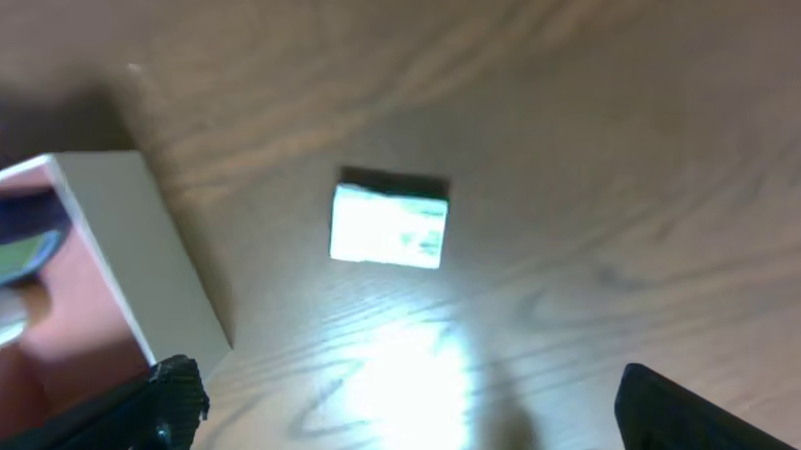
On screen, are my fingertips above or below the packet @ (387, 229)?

below

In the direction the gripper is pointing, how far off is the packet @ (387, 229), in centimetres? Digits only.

22.8

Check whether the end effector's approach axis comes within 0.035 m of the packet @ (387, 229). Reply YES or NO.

NO

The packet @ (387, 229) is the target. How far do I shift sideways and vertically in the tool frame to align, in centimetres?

left 1.3 / down 5.8

